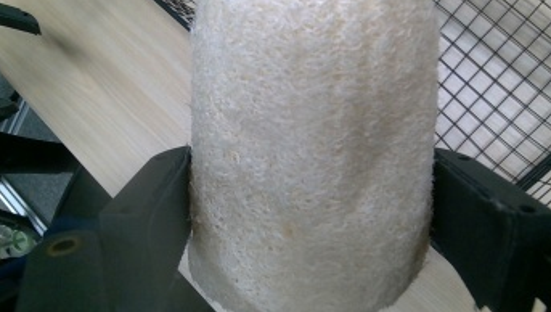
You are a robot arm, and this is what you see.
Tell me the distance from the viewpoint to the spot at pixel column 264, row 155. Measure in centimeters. 7.1 cm
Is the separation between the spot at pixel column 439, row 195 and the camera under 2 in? no
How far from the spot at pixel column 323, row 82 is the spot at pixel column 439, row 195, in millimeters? 46 mm
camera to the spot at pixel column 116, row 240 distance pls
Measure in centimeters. 6.6 cm
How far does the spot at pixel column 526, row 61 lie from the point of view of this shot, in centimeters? 22.4 cm
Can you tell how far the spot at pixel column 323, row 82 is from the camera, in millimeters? 65 mm
